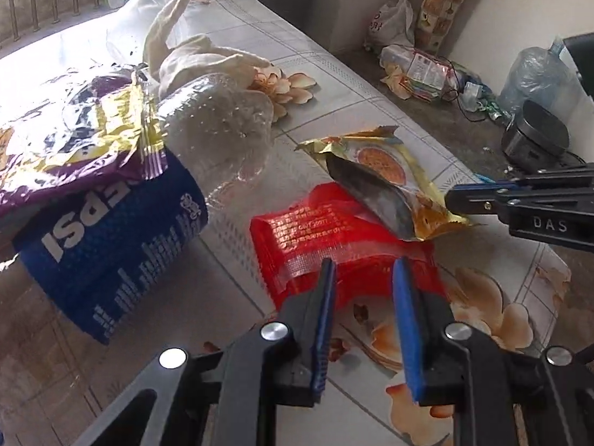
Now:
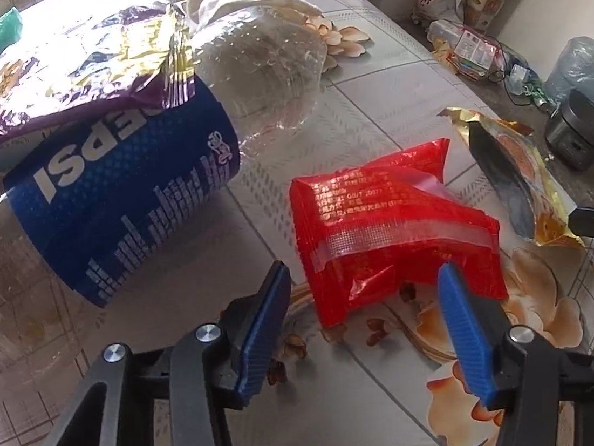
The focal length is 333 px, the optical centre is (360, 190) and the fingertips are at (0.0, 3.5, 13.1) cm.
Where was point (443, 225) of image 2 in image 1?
[381, 244]
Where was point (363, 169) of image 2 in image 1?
[310, 204]
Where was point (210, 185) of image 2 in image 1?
[185, 237]
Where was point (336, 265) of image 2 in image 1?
[294, 284]
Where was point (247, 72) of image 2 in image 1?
[207, 136]
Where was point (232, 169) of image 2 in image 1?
[202, 222]
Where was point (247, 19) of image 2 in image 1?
[203, 88]
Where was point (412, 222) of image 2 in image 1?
[354, 243]
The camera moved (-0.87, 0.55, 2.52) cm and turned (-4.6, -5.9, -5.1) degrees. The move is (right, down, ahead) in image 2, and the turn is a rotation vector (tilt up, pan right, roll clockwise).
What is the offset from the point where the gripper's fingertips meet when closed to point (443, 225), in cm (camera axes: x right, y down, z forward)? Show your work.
Same point in image 1: (381, 244)
Lens distortion: too large to triangulate
Depth by eye: about 13.5 cm
Right of the camera = (x - centre x) * depth / focal length = (443 - 360) * 13.5 / 333 = 3.4 cm
Down from the camera = (y - centre y) * depth / focal length = (225 - 190) * 13.5 / 333 = 1.4 cm
From the fingertips = (right, down, depth) - fingertips = (3.4, 1.4, 13.5) - (0.0, 3.5, 13.1) = (3.4, -2.1, 0.4) cm
Between the fingers? no
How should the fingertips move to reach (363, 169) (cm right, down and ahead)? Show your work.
Same point in image 1: (310, 204)
Lens distortion: small
Without the rotation = (310, 204) rotated by (4.6, 5.9, 5.1) degrees = (345, 174)
Disparity in x = 345 - 363 = -18 px
Pixels from centre = 345 - 360 = -15 px
Depth = (focal length * move right - pixels from centre * move ahead) / disparity = (333 * (-0.87) - (-15) * 2.52) / (-18) = (-289.71 - (-37.8)) / (-18) = -251.91 / (-18) = 14.0 cm
Right of the camera = (x - centre x) * depth / focal length = (363 - 360) * 14.0 / 333 = 0.1 cm
Down from the camera = (y - centre y) * depth / focal length = (169 - 190) * 14.0 / 333 = -0.9 cm
From the fingertips = (right, down, depth) - fingertips = (0.1, -0.9, 14.0) - (0.0, 3.5, 13.1) = (0.1, -4.4, 0.9) cm
Between the fingers? no
